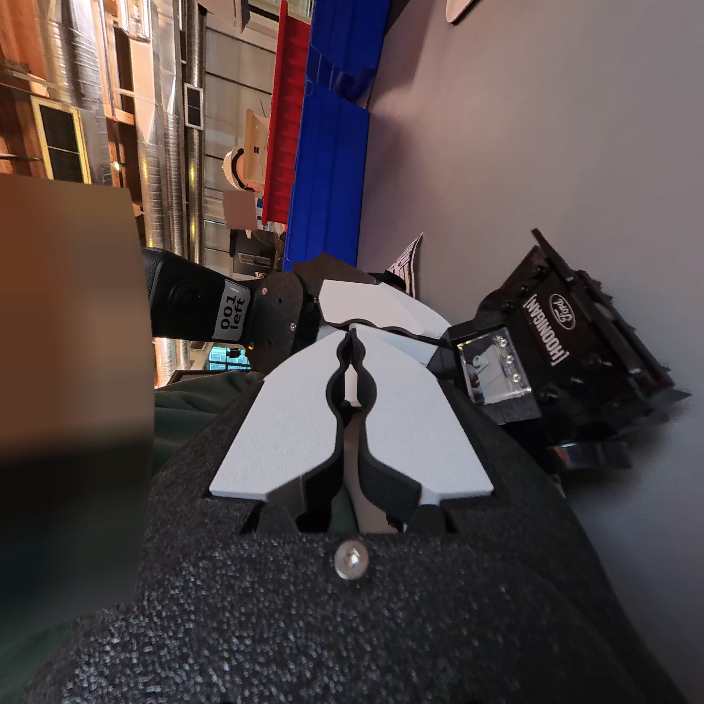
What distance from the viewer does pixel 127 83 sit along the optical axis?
13.844 feet

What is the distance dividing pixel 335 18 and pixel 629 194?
52.1 centimetres

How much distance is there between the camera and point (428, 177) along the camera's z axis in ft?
0.821

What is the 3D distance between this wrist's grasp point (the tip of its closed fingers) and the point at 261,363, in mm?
91

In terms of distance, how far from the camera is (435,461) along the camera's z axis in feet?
0.229

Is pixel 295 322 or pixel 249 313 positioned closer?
pixel 295 322

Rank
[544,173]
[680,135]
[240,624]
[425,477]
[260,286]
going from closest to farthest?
1. [240,624]
2. [425,477]
3. [680,135]
4. [544,173]
5. [260,286]

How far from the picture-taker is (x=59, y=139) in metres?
2.614

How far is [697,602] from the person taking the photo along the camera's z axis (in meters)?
0.076

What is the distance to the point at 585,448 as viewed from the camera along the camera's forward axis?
8.2 cm

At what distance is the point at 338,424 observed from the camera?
0.080 m

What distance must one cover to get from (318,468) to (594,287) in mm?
97

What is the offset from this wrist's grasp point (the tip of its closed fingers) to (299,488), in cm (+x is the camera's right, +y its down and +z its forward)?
(-1.2, 3.8, -7.9)

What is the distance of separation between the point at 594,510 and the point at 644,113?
0.447 feet

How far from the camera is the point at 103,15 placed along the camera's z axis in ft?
10.890

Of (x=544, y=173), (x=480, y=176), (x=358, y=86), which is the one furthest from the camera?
(x=358, y=86)

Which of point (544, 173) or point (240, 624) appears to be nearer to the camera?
point (240, 624)

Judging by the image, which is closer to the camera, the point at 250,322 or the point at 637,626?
the point at 637,626

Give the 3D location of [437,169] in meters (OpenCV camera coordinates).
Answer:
(0.068, -0.145, 0.235)

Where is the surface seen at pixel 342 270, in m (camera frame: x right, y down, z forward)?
(-0.006, -0.049, 0.179)

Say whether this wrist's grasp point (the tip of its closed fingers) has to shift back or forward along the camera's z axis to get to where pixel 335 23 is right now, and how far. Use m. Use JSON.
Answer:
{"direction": "forward", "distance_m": 0.265}

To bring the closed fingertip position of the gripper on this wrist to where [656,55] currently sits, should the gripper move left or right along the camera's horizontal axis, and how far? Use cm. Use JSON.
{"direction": "right", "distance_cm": 10.2}

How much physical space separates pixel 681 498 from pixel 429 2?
0.436 meters

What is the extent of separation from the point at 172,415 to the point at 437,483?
14.98 inches

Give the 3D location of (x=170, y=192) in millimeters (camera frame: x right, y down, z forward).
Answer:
(-3033, -2666, 4931)

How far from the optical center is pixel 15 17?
8.728ft

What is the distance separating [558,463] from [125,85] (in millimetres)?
6483
